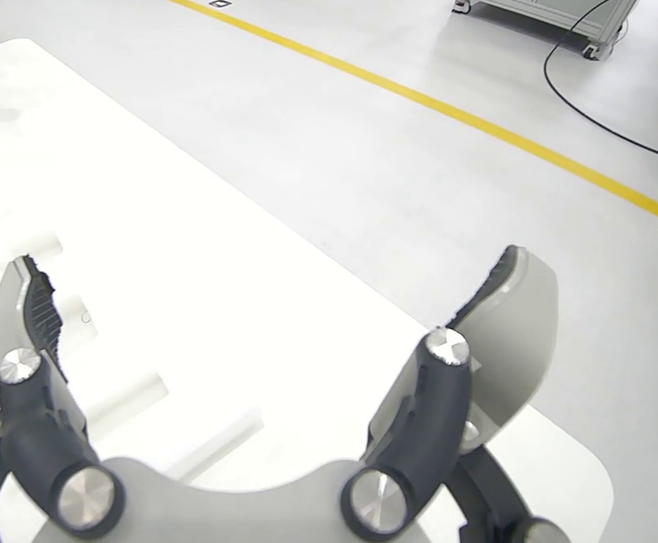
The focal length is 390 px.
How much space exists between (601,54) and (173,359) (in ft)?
10.13

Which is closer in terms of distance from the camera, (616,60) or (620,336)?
(620,336)

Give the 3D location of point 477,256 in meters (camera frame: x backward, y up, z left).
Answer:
(-1.298, 0.049, -0.449)

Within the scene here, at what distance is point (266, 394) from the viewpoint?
31.2cm

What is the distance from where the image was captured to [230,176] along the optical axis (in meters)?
1.31

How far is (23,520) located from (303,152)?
54.56 inches

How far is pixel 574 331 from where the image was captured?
119.8 centimetres

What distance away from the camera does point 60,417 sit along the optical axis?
0.215 ft

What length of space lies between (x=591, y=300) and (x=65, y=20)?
2.76 meters

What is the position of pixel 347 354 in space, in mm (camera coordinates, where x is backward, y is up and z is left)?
(-344, -71, -12)

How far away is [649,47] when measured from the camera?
8.836ft

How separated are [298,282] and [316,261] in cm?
3.2

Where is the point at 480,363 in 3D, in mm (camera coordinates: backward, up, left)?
(-92, -20, -32)

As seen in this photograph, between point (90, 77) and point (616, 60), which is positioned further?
point (616, 60)

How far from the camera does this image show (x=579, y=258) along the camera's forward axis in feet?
4.49

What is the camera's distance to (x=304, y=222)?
49.34 inches

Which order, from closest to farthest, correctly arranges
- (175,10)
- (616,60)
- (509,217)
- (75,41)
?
(509,217) < (75,41) < (175,10) < (616,60)

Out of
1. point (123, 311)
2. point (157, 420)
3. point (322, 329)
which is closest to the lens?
point (157, 420)

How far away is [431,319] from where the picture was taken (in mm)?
1130

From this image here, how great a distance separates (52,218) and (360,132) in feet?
4.64

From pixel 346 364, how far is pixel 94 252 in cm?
24.9

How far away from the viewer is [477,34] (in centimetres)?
240.3
